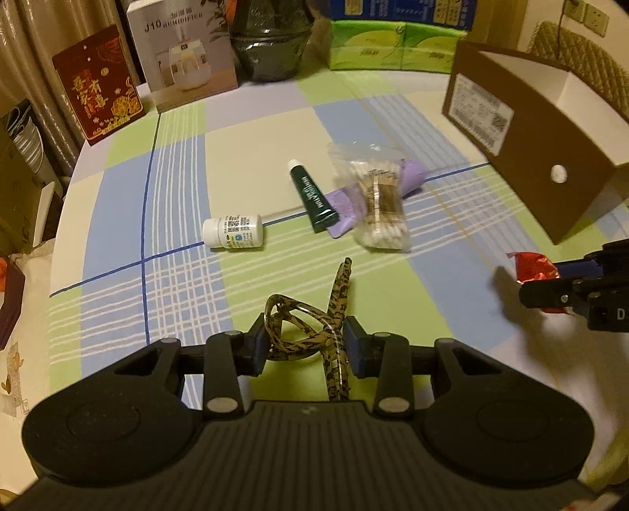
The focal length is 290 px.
Question: I want to know how far pixel (134,283) is from the camera. Roughly is fine.
Answer: 21 cm

Question: I want to know how far pixel (284,84) is from the camera. Roughly is fine.
Answer: 38 cm

Question: I want to know how far pixel (179,108) is from the camera. Roughly is fine.
Answer: 36 cm

Question: I want to know how far pixel (304,12) is from the camera. Roughly is fine.
Answer: 32 cm

Question: I want to know how far pixel (94,324) is from the camera. Roughly is fine.
Answer: 19 cm

Question: I want to know how far pixel (75,225) is from the camera. Roughly is fine.
Answer: 25 cm

Question: How much distance separates the camera from pixel (357,113)? Roughly is fine.
Answer: 34 cm

